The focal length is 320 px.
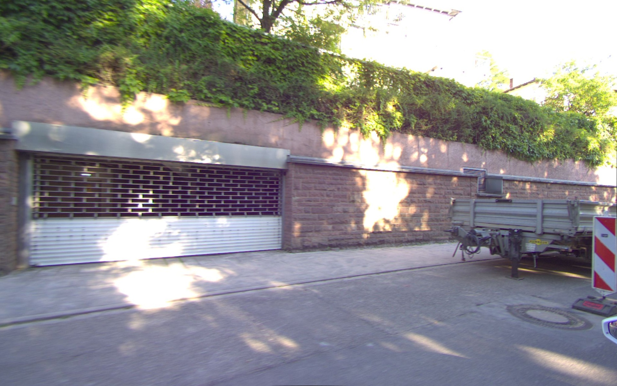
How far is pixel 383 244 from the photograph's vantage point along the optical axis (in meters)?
9.53

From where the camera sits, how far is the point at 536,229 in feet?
19.5

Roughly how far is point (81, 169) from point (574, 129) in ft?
75.4

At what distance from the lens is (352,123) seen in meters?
9.88

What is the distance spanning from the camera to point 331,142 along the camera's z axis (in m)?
9.55

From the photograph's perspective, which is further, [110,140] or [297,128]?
[297,128]

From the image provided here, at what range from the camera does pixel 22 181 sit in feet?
19.2

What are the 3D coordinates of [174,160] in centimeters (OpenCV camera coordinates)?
(-304, -76, 706)

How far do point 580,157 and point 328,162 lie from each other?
15673mm

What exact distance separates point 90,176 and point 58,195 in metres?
1.28

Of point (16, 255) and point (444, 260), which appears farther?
point (444, 260)

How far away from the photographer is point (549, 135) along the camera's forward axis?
15.3 m

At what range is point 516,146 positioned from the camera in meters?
13.8

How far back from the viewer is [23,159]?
19.3 feet

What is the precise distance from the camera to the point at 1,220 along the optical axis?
17.8ft

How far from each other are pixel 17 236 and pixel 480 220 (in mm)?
9261

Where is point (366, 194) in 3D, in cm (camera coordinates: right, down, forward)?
(167, -2, 946)

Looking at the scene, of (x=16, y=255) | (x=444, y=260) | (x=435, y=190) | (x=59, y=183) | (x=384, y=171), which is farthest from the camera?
(x=59, y=183)

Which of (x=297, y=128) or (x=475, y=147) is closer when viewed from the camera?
(x=297, y=128)

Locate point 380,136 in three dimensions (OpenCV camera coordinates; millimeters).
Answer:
(2297, -1867, 10409)

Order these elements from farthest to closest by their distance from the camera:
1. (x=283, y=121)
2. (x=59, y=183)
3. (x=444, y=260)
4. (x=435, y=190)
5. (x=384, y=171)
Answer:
(x=59, y=183) → (x=435, y=190) → (x=384, y=171) → (x=283, y=121) → (x=444, y=260)

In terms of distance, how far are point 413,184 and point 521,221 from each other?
4296 mm

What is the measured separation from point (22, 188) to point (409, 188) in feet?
31.5
